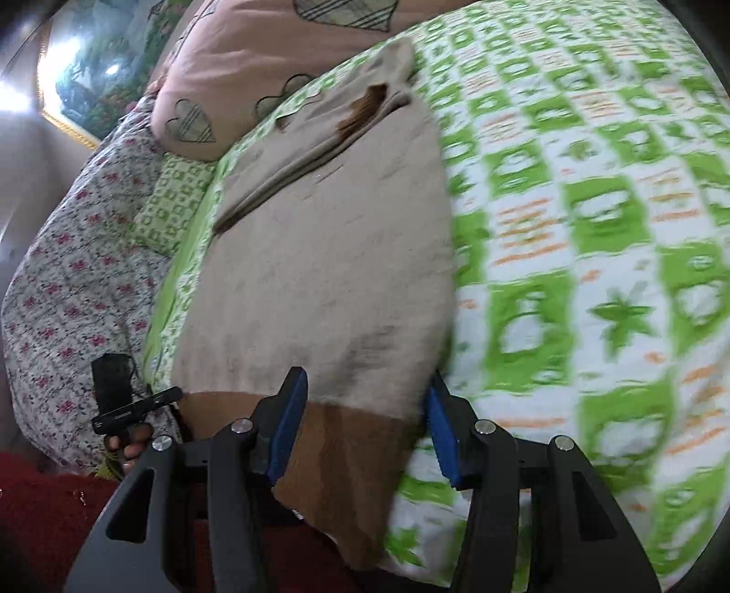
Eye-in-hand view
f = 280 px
the surface at x=182, y=155 depth value (centimetres): 71.7
lens-to-surface at x=403, y=367 distance (centimetres): 12.2
farther from camera (the surface at x=365, y=78 vs the surface at x=526, y=408): surface at x=365, y=78
sensor-to-surface at x=540, y=348 distance (centimetres): 9.3
sensor-to-surface at x=222, y=449 distance (centimetres): 6.3
estimated depth of the surface at x=184, y=100 (centimetres): 50.6
